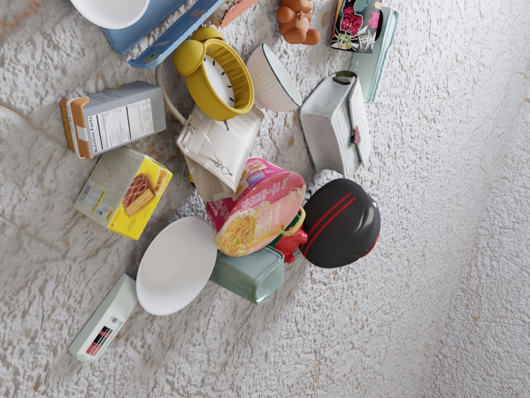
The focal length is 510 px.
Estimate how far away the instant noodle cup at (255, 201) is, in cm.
84.9
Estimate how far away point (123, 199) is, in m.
0.653
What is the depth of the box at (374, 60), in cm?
107.7
